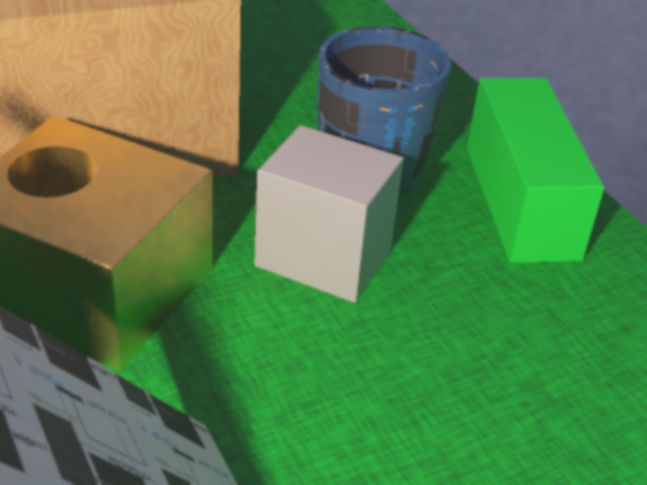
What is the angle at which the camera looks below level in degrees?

40

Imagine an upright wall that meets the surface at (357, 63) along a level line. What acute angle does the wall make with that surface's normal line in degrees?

88

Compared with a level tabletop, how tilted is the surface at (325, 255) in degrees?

90

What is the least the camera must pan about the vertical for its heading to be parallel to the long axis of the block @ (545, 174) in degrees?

9

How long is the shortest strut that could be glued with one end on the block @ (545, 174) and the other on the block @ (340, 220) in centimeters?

5

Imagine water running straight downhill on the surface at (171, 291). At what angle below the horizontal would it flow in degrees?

90

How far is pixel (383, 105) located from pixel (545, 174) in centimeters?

7

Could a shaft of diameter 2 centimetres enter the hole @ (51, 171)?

yes

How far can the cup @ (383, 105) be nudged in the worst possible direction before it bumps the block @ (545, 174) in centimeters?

2

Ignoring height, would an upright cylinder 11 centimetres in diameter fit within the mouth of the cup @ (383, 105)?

no

